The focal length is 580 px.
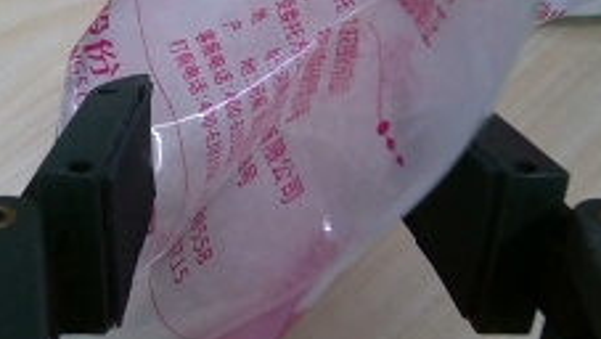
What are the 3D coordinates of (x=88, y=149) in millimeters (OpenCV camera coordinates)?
(-29, -3, 75)

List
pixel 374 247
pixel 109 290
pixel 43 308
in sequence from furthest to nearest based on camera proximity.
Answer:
pixel 374 247, pixel 109 290, pixel 43 308

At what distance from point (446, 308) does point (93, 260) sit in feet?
0.323

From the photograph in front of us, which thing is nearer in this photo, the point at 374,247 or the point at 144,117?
the point at 144,117

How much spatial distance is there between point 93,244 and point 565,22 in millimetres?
179

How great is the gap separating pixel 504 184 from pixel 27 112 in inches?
5.31

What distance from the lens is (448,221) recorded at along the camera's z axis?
0.087m

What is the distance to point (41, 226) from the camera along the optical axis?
2.69 inches

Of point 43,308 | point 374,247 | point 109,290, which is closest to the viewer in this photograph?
point 43,308

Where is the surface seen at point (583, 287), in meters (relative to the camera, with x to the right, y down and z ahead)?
(0.031, 0.013, 0.069)

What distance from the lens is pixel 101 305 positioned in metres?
0.076

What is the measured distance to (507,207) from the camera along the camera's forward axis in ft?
0.254

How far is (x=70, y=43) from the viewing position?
172 millimetres

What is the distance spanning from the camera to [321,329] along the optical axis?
5.57 inches

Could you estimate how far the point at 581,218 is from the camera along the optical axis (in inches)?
2.95

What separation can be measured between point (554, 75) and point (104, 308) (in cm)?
15.9

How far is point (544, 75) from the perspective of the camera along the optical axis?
7.31 inches

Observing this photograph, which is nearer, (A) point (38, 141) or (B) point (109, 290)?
(B) point (109, 290)

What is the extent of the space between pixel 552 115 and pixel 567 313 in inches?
4.61

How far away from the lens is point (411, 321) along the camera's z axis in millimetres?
145

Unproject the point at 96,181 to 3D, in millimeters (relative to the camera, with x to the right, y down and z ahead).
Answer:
(-26, 2, 70)
